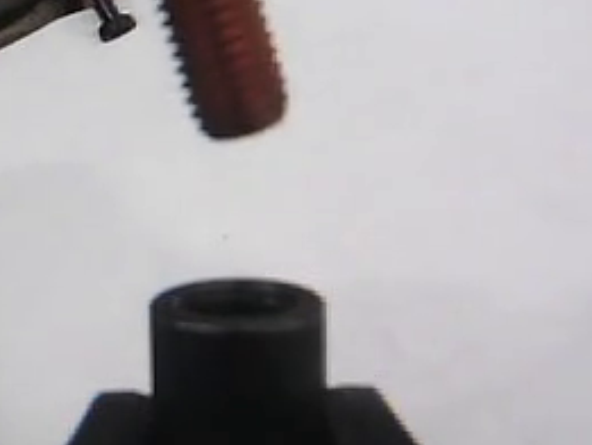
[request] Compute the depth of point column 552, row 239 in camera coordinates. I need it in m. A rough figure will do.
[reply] About 0.38 metres.
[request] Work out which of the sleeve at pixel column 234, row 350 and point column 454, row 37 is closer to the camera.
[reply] The sleeve at pixel column 234, row 350, it seems.
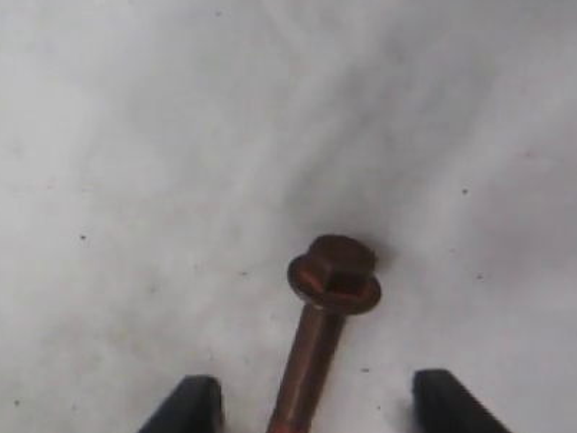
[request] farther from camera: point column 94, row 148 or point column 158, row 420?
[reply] point column 94, row 148
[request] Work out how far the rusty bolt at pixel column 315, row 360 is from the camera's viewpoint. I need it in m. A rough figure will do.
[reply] Roughly 0.16 metres from the viewpoint.
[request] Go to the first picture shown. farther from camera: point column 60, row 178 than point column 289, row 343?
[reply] yes
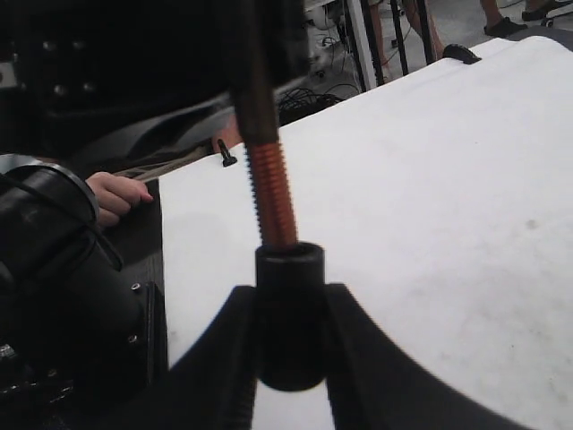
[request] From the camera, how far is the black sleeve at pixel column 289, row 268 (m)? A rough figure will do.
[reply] 0.10 metres.
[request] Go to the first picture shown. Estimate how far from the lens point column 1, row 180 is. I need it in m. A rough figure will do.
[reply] Roughly 0.55 metres.
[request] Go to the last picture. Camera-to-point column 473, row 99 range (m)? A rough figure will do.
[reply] Somewhere near 0.58 metres.
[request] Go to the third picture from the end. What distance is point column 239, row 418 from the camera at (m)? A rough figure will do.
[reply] The depth is 0.11 metres.
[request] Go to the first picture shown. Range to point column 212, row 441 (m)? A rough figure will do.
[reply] Somewhere near 0.11 metres.
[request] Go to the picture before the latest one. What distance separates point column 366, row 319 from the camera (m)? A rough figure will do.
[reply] Roughly 0.16 metres.
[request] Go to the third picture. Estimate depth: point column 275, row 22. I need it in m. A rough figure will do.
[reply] It's 0.10 metres away.
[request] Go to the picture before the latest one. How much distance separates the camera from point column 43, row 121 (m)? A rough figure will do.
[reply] Depth: 0.17 metres.
